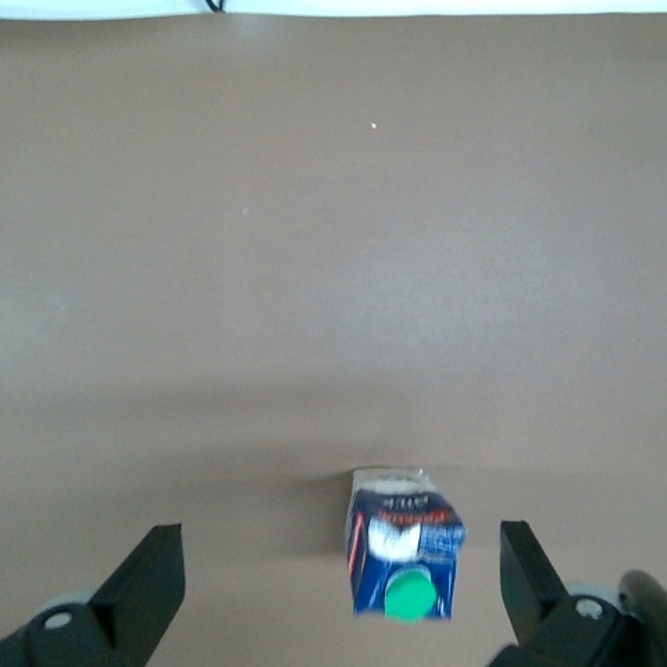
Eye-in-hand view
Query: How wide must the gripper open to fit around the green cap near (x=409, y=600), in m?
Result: approx. 0.033 m
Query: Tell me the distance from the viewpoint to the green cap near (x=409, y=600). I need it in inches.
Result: approx. 13.7 in
